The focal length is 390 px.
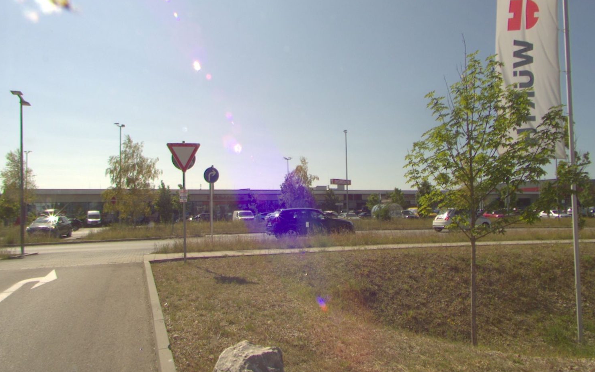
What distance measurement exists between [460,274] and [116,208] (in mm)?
29273

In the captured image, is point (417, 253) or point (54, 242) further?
point (54, 242)

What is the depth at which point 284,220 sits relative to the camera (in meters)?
18.3

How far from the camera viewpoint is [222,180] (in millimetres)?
14805

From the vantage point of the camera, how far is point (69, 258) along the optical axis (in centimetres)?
1183

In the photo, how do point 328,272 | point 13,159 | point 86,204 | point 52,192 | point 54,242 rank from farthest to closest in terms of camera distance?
point 86,204 → point 52,192 → point 13,159 → point 54,242 → point 328,272

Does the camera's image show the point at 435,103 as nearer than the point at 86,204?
Yes

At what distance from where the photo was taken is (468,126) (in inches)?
301

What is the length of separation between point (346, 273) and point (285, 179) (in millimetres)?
33775

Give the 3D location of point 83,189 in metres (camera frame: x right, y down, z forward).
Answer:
(-37.81, 0.55, 67.43)

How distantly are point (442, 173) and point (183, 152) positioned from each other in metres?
6.06

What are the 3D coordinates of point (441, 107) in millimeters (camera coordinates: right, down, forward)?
(2637, -1392, 7521)

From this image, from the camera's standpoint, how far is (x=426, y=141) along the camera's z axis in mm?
7730

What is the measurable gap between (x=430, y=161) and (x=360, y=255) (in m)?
3.87

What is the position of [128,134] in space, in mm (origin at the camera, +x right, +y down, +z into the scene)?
(-14964, -4307, 34108)

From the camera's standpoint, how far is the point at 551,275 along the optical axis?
11356 millimetres

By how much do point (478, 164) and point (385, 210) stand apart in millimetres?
31907

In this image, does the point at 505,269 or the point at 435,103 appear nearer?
the point at 435,103

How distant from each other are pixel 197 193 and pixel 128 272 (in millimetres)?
70271

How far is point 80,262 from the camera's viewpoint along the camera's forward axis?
10.5 meters

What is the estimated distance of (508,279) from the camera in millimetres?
10845

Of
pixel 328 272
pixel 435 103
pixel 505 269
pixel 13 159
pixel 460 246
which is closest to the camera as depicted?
pixel 435 103

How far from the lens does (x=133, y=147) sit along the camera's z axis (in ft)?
113
